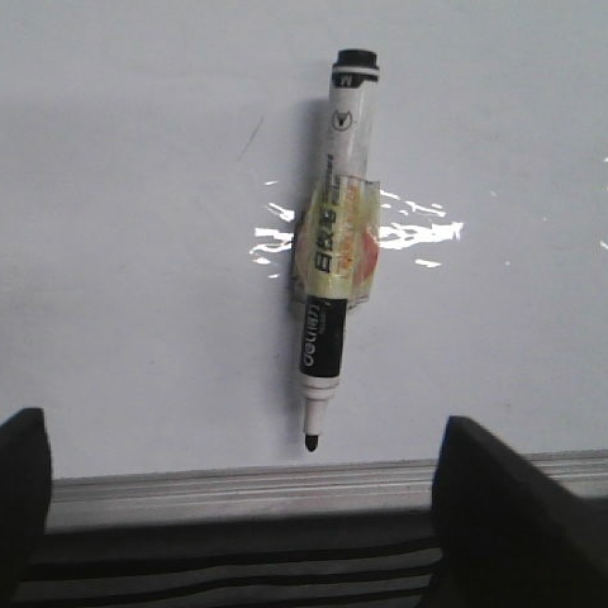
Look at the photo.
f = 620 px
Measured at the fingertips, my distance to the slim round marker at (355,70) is five inches.
